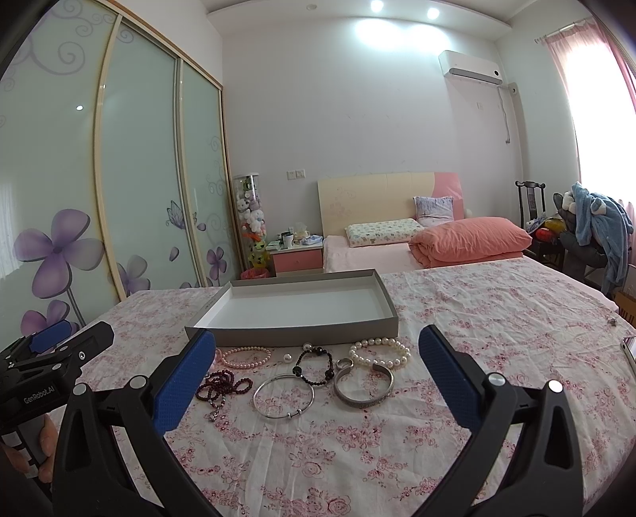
(1) Which is farther out, the empty tray at x=223, y=332 or point x=317, y=292?
Solution: Point x=317, y=292
(2) Tell me the distance between the camera and point x=349, y=157. Measure in cm.
Solution: 225.5 centimetres
(3) Is point x=260, y=93 more distant from the camera than 90 centimetres? True or false?
Solution: True
(4) Point x=185, y=117 or point x=231, y=369: which one is farther away from the camera?
Solution: Point x=185, y=117
(5) Distance of point x=505, y=253 from camera < 190 centimetres? True or false?
Solution: True
(6) distance from camera to point x=412, y=282? Measure in cm.
Solution: 49.9 centimetres
